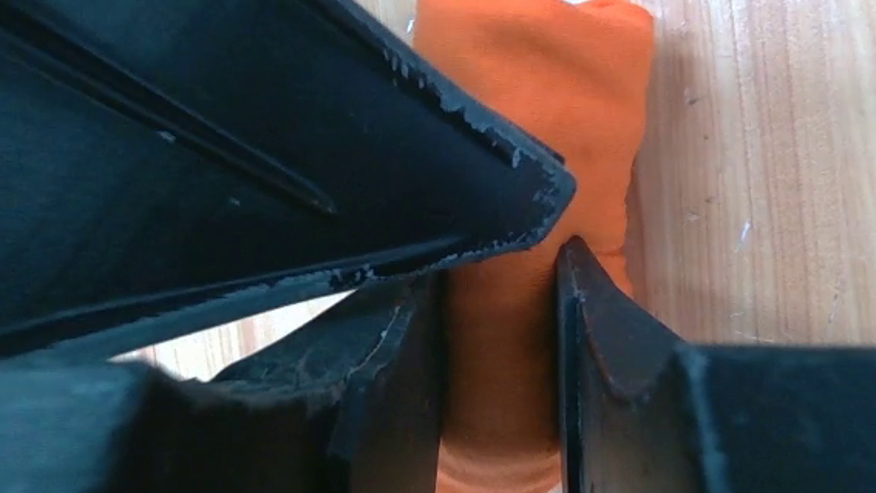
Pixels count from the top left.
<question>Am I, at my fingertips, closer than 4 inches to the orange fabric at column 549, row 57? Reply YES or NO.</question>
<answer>YES</answer>
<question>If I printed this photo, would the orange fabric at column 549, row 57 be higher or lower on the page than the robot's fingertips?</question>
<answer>higher</answer>
